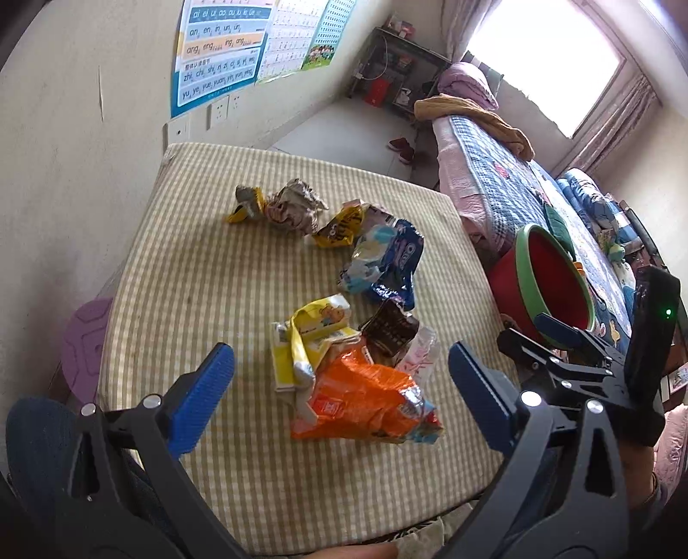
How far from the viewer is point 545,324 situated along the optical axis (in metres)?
0.206

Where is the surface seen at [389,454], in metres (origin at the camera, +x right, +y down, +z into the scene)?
(0.047, 0.187, 0.217)

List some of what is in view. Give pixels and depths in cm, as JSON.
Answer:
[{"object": "yellow packet", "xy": [309, 331], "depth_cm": 24.3}, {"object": "orange wrapper", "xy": [362, 405], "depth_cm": 18.9}, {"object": "table", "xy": [180, 266], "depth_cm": 25.0}]

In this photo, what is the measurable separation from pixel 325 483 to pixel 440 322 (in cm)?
24.6

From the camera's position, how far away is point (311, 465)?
0.190 meters

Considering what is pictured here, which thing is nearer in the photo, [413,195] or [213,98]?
[413,195]

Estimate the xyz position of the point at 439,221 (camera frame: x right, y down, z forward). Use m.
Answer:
(0.183, -0.092, 0.471)

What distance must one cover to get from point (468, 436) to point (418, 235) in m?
0.273

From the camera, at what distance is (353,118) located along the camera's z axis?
1702 millimetres

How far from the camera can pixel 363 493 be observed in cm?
18.5

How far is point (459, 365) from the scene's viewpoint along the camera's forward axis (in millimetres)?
98

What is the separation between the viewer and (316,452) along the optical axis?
7.86 inches

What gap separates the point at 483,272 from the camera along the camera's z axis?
0.434 meters

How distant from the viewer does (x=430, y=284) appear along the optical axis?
368mm

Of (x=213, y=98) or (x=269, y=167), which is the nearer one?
(x=269, y=167)

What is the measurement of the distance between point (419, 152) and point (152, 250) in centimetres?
160.9

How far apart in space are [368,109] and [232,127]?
159.0cm

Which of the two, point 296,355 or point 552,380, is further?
point 296,355
